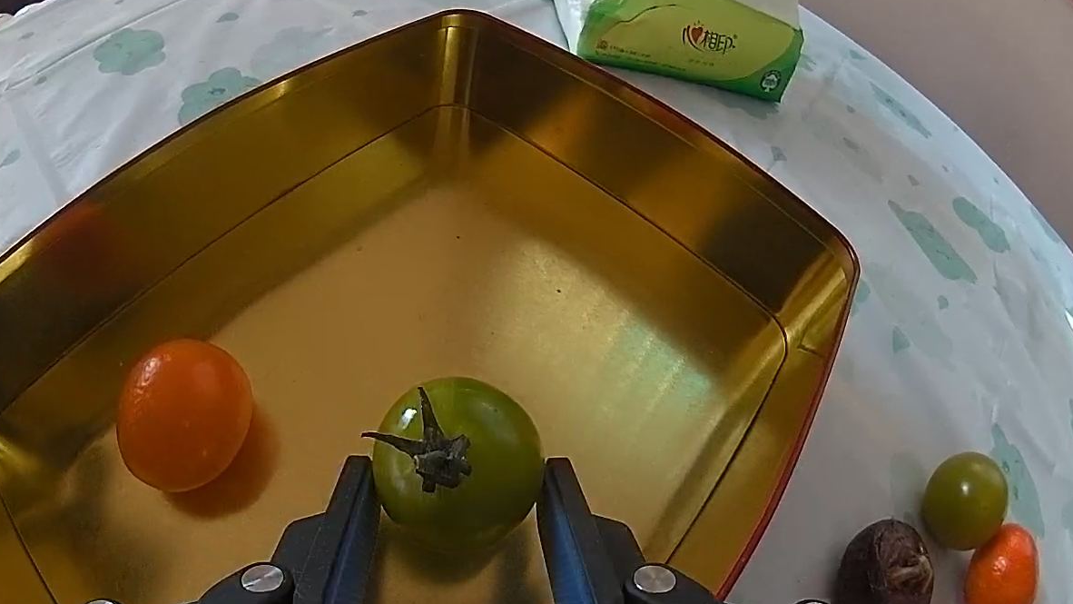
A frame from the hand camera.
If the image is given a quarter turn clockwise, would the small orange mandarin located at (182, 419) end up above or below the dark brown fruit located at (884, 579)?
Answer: Above
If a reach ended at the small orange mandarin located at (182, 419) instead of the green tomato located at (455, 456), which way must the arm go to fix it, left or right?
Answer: Right
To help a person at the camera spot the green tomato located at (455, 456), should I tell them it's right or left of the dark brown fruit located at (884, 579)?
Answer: Left
